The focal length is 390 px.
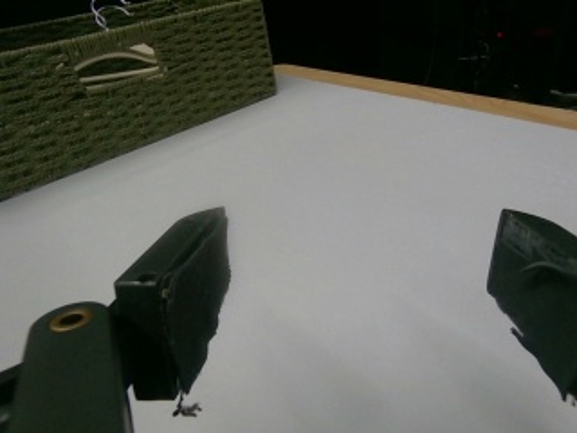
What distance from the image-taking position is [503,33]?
175.1 cm

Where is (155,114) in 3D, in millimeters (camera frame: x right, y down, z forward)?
(-147, -114, 450)

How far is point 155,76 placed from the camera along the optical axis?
1.431 feet

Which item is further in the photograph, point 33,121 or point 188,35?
point 188,35

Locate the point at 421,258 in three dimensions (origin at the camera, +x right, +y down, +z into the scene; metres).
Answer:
(0.083, 0.026, 0.239)

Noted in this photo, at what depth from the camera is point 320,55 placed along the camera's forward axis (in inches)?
63.38

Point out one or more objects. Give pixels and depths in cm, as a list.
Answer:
- bare table (363, 244): 26.0 cm
- basket (47, 118): 39.1 cm

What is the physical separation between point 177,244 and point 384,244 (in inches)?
7.73

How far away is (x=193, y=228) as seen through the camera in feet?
0.284

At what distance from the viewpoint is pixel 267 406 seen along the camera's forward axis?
0.593 ft

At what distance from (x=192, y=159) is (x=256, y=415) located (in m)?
0.286

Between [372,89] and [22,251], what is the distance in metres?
0.433

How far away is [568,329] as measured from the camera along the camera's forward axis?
0.068 meters

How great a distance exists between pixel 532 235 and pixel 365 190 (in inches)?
9.30

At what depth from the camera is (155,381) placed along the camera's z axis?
0.071 meters

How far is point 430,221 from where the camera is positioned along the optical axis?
0.268 meters

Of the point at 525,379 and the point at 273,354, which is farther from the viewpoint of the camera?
the point at 273,354
